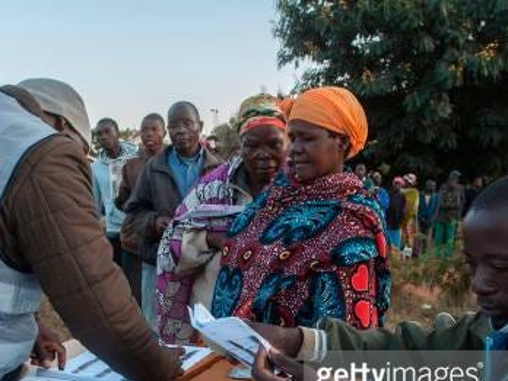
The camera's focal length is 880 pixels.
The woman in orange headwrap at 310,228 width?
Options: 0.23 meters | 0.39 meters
0.39 meters
